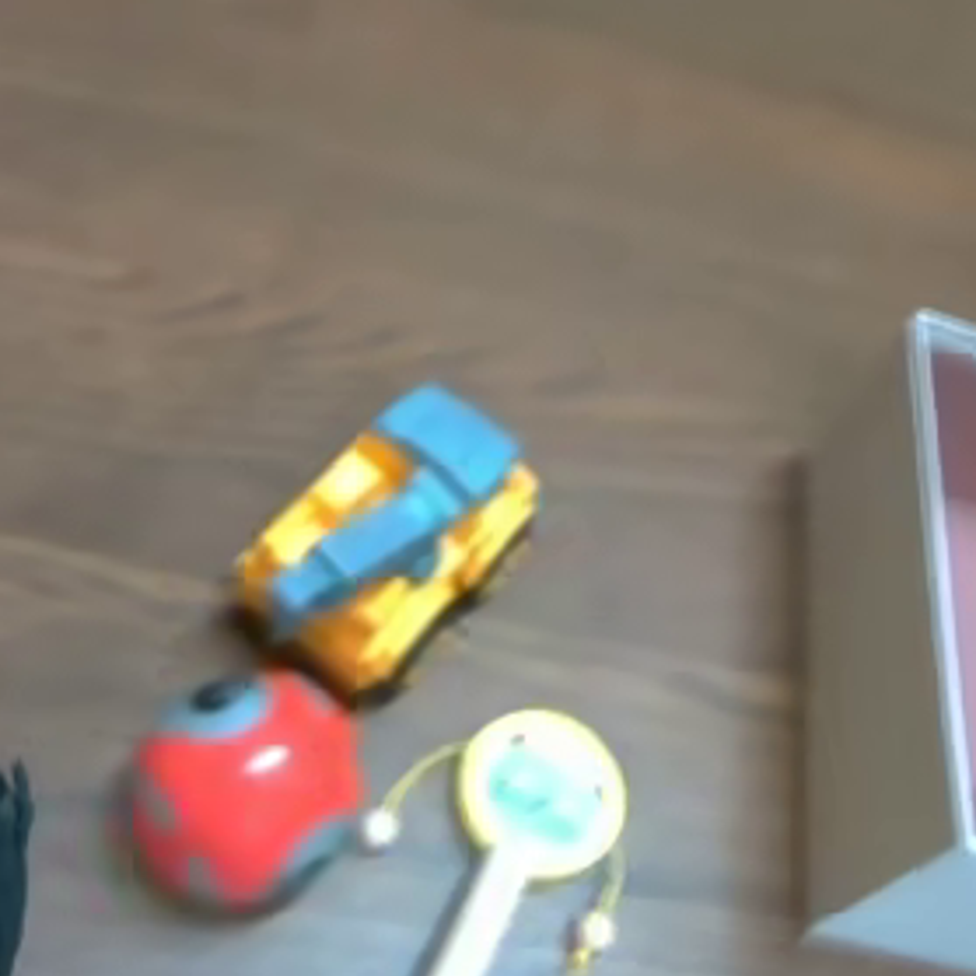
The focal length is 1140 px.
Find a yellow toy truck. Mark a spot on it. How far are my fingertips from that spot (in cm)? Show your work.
Where the fingertips would meet: at (578, 829), depth ~ 9.5 cm
Yellow toy truck: at (376, 561), depth ~ 27.8 cm
Ahead = object depth - fingertip depth = 27.8 - 9.5 = 18.3 cm
Right of the fingertips ~ -5.1 cm
Down from the fingertips ~ -0.1 cm
Total distance = sqrt(ahead**2 + right**2 + down**2) = sqrt(18.3**2 + (-5.1)**2 + (-0.1)**2) = 19.0 cm
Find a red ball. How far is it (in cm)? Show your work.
Location: (250, 771)
Edges: (246, 676), (246, 911)
Size in pixels = 911 - 676 = 235 px
Actual size ~ 5.6 cm
Distance = focal length * actual size / size in pixels = 1140 * 5.6 / 235 = 27.2 cm
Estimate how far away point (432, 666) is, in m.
0.363
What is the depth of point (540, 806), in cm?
33.6
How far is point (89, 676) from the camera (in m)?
0.327
